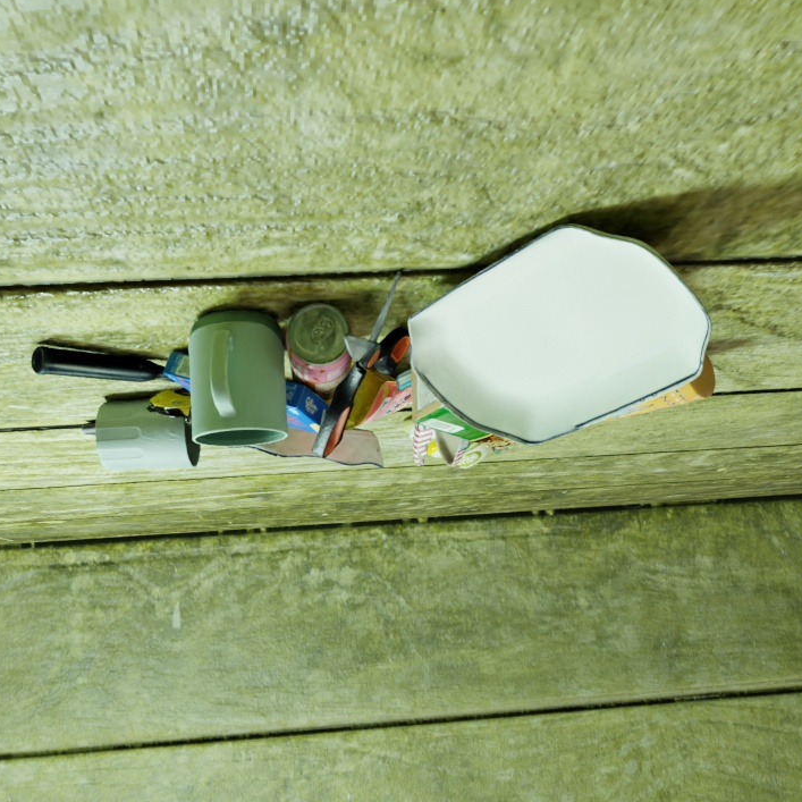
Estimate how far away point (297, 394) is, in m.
0.987
